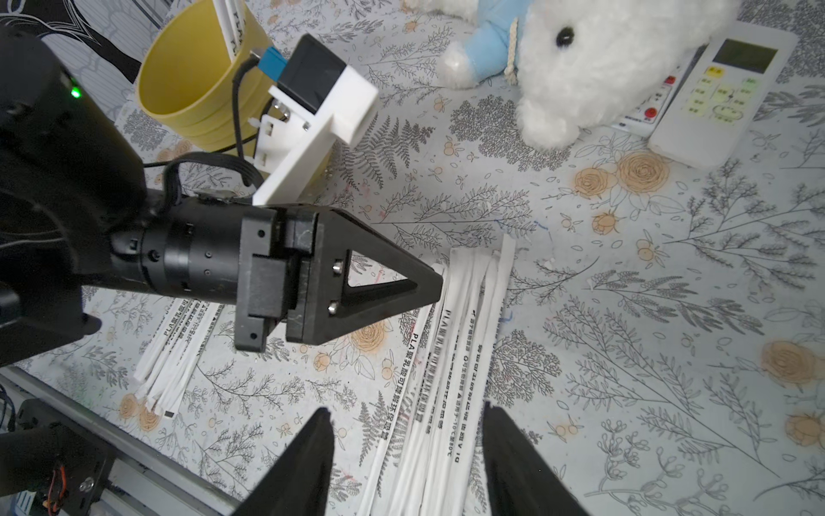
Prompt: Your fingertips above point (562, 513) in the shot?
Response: Yes.

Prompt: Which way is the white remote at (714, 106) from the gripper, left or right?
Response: I'm going with right.

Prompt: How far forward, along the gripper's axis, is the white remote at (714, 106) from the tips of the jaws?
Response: About 20.7 cm.

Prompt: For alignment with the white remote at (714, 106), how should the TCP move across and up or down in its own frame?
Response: You'd move 25.2 cm to the right and 8.6 cm up.

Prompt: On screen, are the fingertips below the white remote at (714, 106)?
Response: Yes.

